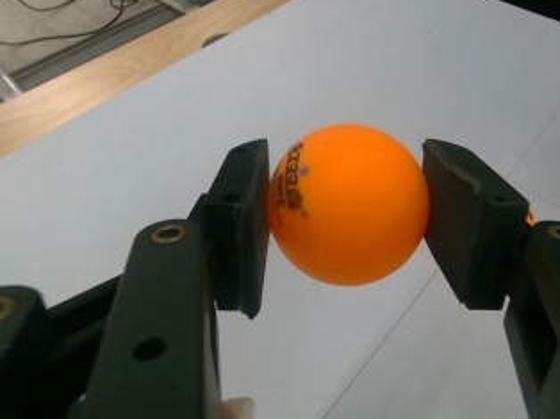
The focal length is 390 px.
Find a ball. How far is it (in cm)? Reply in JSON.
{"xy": [348, 205], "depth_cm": 8.9}
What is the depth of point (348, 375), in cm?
20.3
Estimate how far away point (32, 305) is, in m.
0.06
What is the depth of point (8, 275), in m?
0.23
